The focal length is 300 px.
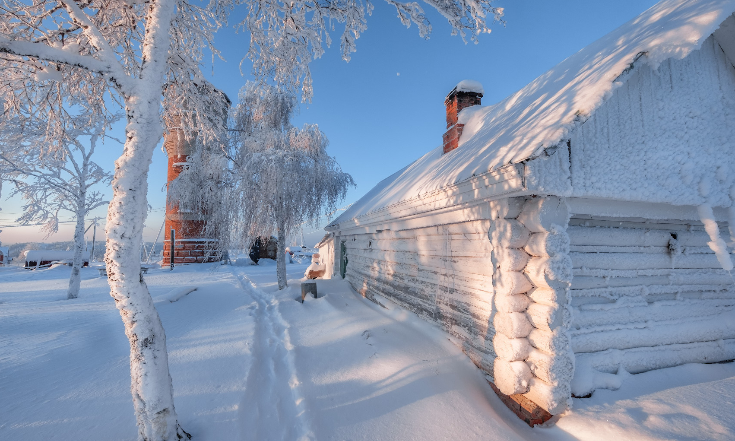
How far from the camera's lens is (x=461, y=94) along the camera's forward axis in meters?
6.90

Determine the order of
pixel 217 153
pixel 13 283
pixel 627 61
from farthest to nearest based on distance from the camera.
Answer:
1. pixel 13 283
2. pixel 217 153
3. pixel 627 61

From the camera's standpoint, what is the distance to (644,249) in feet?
13.3

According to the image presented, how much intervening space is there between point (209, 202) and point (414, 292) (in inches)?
317

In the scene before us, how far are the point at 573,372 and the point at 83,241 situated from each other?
14.0 metres

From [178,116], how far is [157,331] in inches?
132

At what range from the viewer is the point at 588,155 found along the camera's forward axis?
3.21m

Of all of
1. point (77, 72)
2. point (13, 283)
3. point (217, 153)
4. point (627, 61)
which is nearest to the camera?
point (627, 61)

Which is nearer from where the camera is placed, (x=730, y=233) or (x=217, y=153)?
(x=730, y=233)

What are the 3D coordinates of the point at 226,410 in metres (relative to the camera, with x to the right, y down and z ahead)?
(-1.54, 2.07, 3.25)

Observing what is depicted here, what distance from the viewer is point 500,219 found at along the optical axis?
141 inches

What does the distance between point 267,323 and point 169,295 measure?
450 centimetres

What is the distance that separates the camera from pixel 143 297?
2.58 meters

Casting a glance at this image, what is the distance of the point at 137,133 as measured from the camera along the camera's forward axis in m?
2.54

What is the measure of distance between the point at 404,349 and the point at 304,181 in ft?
21.9

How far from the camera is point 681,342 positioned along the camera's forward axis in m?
4.15

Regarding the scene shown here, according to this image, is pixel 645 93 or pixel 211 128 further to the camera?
pixel 211 128

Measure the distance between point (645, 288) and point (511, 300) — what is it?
2014mm

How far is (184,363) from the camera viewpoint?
14.2ft

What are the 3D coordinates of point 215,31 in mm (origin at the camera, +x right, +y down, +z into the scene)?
(-2322, -2862, 4381)

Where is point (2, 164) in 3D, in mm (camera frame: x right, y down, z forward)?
(-11251, -1726, 8619)

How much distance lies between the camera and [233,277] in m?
15.2

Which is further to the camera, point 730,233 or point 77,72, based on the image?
point 730,233
